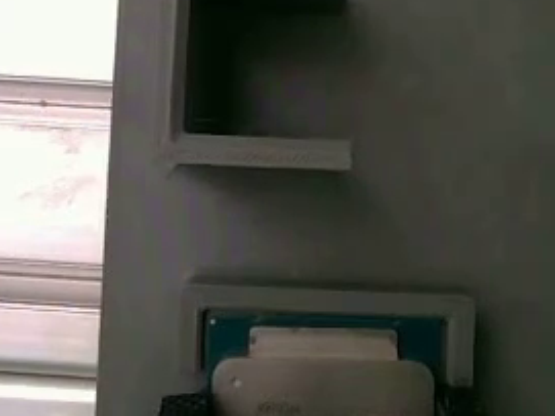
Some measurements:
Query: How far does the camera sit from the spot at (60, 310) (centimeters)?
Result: 18 centimeters
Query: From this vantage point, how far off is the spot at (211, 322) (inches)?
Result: 6 inches
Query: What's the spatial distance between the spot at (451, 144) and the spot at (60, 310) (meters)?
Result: 0.09 meters
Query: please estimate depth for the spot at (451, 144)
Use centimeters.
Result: 17 centimeters
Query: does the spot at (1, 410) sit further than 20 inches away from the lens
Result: no
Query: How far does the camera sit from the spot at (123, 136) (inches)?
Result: 7 inches
